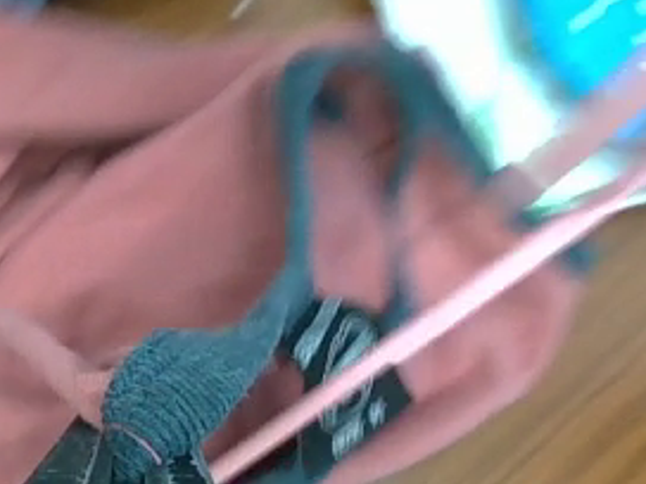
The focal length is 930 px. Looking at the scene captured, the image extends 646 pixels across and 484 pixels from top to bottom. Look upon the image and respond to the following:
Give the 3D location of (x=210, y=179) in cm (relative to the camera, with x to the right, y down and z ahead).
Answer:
(-3.9, -2.1, 31.6)

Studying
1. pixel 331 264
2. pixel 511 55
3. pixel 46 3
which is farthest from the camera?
pixel 511 55

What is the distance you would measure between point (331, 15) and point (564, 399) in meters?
0.202

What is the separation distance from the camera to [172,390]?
134mm

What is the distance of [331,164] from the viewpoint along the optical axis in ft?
1.095

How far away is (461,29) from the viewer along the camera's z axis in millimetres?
455

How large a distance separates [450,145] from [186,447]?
0.263m

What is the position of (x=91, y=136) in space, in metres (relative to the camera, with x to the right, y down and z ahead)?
(-0.078, -0.036, 0.306)

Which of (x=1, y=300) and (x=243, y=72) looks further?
(x=243, y=72)

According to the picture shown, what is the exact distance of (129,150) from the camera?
1.037 feet

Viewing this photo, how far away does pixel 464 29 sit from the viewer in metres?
0.456

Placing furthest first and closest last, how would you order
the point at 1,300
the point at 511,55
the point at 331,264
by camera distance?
the point at 511,55 → the point at 331,264 → the point at 1,300

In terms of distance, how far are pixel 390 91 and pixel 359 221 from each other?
0.064m

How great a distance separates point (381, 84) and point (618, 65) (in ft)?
0.567

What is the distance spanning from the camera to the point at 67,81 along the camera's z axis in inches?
11.91

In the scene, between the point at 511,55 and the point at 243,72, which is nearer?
the point at 243,72

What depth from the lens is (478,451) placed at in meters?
0.400

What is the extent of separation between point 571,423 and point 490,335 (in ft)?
0.323

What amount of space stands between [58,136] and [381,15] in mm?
198

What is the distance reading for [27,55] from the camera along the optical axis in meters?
0.297

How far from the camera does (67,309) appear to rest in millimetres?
284

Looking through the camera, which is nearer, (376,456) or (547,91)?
(376,456)

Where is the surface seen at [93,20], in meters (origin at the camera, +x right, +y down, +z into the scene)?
(-0.096, -0.093, 0.379)
